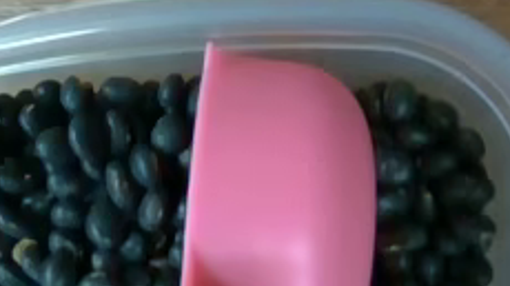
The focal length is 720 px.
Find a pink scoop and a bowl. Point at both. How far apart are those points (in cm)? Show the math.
Pink scoop: at (278, 258), depth ≈ 12.4 cm
Bowl: at (371, 34), depth ≈ 13.6 cm
Offset in the image plane ≈ 4.5 cm
Depth offset = 13.6 − 12.4 = 1.2 cm
Distance = √(offset in the image plane² + depth offset²) = √(4.5² + 1.2²) = 4.7 cm
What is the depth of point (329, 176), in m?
0.13
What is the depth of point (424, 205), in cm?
16.0
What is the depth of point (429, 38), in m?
0.13
